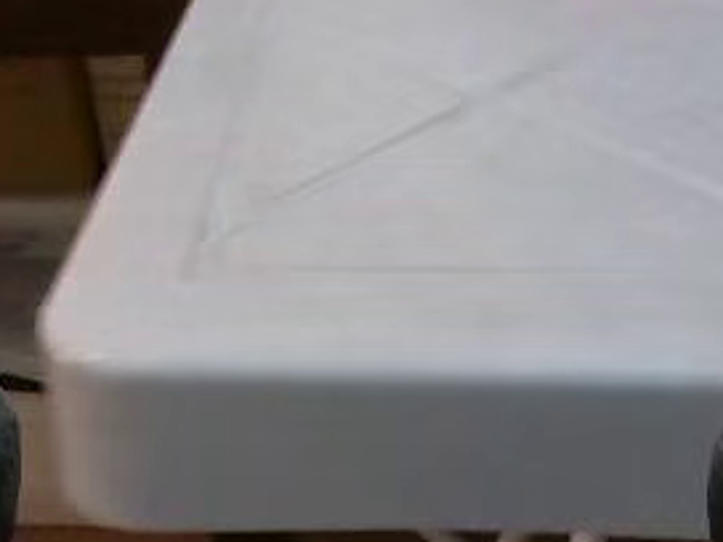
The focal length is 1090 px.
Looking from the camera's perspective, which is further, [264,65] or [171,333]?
[264,65]

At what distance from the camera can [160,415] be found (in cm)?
19.4

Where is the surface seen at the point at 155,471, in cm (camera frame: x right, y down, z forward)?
(-3.9, 3.7, 19.8)

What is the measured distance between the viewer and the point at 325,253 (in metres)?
0.232

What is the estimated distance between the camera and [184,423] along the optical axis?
19.4cm

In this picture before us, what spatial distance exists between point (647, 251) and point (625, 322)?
0.098 ft

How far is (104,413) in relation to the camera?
19.7 centimetres

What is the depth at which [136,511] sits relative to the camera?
0.203 metres

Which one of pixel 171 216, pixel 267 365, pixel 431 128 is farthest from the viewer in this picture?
pixel 431 128

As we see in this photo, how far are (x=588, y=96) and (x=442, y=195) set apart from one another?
72 millimetres

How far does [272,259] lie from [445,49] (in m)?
0.138

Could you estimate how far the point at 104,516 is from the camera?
0.677 feet

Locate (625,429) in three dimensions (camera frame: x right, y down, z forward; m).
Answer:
(0.046, 0.028, 0.190)

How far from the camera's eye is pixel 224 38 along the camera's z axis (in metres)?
0.355

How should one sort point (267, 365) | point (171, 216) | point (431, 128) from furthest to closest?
point (431, 128) > point (171, 216) > point (267, 365)

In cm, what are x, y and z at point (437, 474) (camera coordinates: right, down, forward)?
(1.3, 3.7, 19.4)

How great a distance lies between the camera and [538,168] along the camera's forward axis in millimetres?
267

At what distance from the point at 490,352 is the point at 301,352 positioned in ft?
0.113

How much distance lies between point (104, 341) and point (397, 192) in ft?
0.275

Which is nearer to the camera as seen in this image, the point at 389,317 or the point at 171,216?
the point at 389,317

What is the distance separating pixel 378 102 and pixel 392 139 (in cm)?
2.5

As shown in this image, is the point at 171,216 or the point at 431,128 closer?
the point at 171,216

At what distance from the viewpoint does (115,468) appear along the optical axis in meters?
0.200
